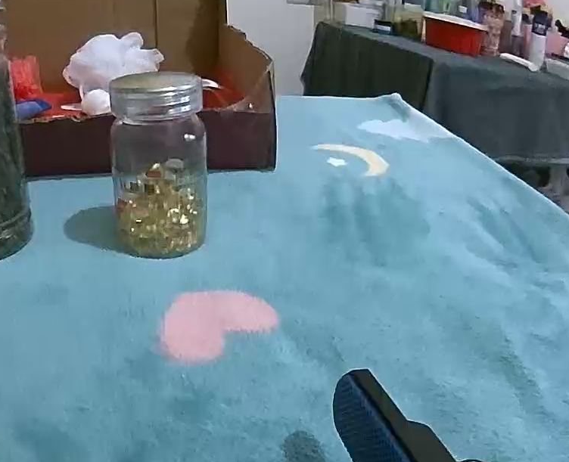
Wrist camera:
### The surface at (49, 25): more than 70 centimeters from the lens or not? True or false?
False.

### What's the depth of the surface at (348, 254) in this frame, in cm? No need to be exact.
~22 centimeters.

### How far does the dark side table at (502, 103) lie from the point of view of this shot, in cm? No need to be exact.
~84 centimeters.

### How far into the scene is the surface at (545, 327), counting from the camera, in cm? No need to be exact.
~19 centimeters.

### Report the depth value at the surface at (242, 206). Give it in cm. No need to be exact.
~26 centimeters.

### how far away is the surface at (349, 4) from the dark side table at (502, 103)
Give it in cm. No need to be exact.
~62 centimeters.

